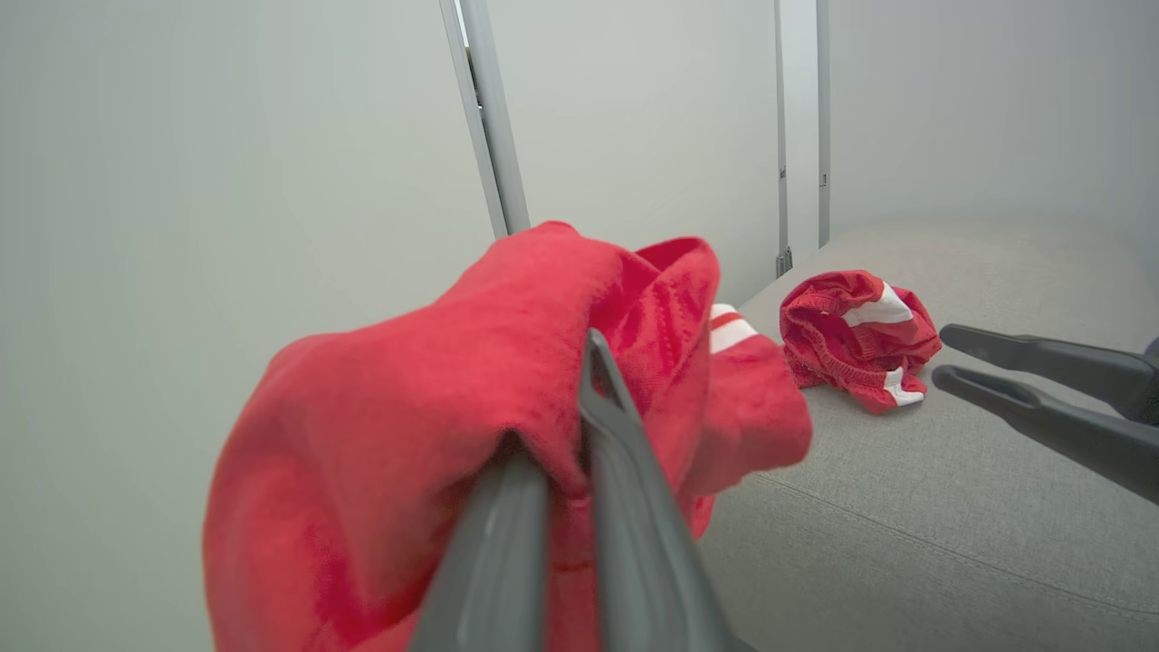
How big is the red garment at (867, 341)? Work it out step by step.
True size ~ 15.2 cm
Edge pixels: (782, 310), (925, 362)
Size in the image = sqrt((925 - 782)**2 + (362 - 310)**2) = 152 px
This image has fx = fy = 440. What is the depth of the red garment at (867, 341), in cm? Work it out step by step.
Distance = focal length * true size / size in the image = 440 * 15.2 / 152 = 44.0 cm
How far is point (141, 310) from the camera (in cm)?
42.6
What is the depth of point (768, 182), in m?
1.44
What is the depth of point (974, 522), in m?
0.33
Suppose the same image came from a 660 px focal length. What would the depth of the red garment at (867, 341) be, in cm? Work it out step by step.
Distance = focal length * true size / size in the image = 660 * 15.2 / 152 = 66.0 cm
